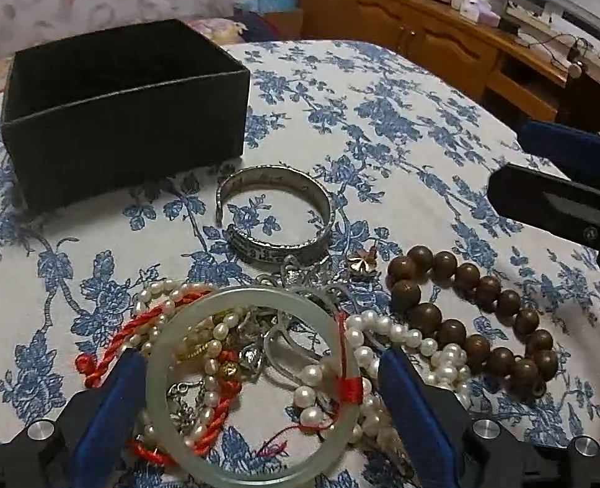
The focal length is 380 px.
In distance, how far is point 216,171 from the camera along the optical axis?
211mm

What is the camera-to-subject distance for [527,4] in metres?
1.230

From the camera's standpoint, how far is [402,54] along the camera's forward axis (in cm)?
137.5

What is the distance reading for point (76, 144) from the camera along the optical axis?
6.04 inches

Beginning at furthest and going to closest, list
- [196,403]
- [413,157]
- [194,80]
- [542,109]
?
1. [542,109]
2. [413,157]
3. [194,80]
4. [196,403]

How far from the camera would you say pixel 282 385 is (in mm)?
134

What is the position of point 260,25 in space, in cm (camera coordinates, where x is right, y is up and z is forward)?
(-13.4, 83.2, 127.8)

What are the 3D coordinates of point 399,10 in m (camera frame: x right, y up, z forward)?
(0.422, 0.938, 1.296)

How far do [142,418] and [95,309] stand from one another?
5.5 cm

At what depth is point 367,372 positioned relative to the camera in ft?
0.446

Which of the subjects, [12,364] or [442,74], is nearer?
[12,364]

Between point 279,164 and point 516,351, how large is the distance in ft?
0.555

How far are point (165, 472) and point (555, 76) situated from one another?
133.3 centimetres

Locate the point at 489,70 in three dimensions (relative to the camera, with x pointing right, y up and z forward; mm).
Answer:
(668, 594, 1105)

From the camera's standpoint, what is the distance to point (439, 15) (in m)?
1.171

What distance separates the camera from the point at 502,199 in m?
0.118

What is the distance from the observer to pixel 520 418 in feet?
0.451

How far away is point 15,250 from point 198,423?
0.407ft

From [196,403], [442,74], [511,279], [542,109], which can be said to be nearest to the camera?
[196,403]

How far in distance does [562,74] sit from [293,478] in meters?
1.393

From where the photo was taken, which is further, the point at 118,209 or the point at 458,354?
the point at 118,209

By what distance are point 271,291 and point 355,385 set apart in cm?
4.2
